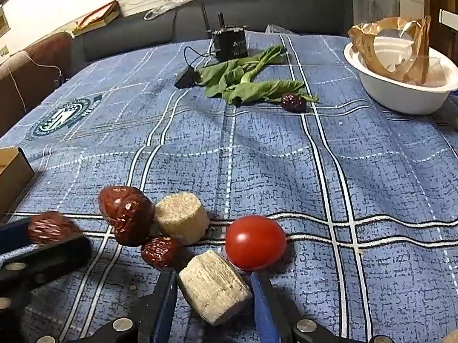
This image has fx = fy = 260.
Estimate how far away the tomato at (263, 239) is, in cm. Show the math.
Physical span ≈ 3.2 cm
Edges: (225, 250), (285, 234)
Apparent span = sqrt((285 - 225)^2 + (250 - 234)^2) = 62 px
Depth = focal length * physical span / apparent span = 260 * 3.2 / 62 = 13.4 cm
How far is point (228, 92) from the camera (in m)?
0.28
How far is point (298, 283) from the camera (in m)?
0.13
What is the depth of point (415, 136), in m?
0.18
